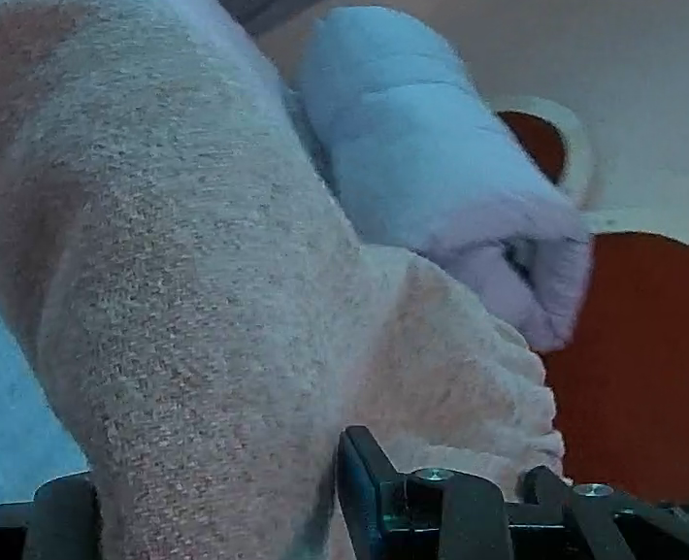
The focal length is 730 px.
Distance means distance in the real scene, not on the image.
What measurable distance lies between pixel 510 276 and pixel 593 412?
36.7cm

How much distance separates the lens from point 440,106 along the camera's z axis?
40.74 inches

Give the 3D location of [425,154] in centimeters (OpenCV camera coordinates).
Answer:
(11.2, -17.0, 98.1)

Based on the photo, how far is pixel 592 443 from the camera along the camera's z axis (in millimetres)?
1254

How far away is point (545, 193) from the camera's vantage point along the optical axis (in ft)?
3.112

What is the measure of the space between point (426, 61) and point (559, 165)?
492mm

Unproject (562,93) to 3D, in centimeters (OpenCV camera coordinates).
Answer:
(53.7, -44.9, 168.1)

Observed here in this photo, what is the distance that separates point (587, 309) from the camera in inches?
53.05

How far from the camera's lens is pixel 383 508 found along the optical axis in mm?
110

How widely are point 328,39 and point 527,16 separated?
0.854 meters

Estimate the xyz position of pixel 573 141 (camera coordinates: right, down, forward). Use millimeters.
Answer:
(495, -295, 1496)

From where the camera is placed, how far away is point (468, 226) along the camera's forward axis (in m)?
0.930

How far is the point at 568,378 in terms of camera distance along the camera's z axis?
1311 millimetres

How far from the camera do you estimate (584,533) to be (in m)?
0.089

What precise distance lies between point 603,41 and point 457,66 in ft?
2.559

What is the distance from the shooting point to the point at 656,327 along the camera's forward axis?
4.207 ft
